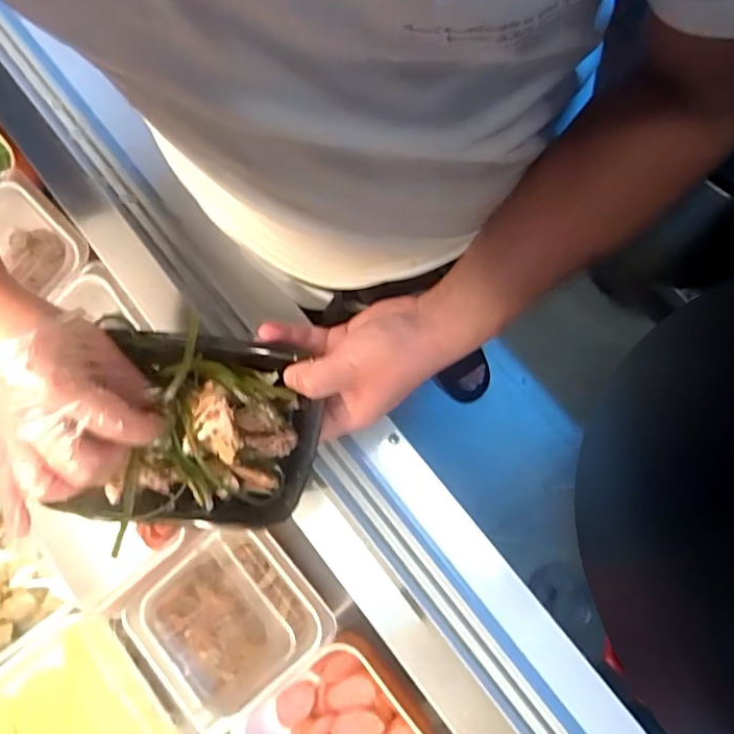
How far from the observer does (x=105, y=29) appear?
255mm

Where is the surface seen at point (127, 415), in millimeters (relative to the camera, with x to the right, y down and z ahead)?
(-160, 32, 398)

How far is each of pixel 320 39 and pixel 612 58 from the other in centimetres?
21.8

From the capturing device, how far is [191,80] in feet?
0.910

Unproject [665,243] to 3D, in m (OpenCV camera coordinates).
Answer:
(0.679, -0.281, 1.353)

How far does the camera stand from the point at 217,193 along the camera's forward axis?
42.3 centimetres

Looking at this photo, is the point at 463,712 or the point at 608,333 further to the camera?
the point at 608,333

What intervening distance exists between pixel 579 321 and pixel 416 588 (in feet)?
4.109

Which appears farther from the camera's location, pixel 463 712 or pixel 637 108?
pixel 463 712

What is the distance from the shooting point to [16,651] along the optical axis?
627mm

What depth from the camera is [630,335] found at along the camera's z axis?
146.9 cm

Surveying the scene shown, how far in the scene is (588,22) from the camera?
32.2 cm

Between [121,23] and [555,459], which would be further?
[555,459]

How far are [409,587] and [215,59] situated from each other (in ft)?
1.352

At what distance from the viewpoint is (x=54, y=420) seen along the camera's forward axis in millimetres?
377

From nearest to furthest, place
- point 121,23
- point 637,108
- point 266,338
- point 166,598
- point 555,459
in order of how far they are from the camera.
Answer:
point 121,23
point 637,108
point 266,338
point 166,598
point 555,459

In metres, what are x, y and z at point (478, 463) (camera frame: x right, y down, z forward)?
(0.259, 0.225, 1.390)

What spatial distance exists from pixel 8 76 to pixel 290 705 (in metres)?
0.719

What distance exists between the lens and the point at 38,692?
0.624 metres

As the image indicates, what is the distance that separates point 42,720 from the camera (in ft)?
2.014

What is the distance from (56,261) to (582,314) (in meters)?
1.284

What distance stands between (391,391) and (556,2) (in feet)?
0.863

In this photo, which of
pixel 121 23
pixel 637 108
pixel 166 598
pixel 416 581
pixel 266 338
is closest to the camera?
pixel 121 23
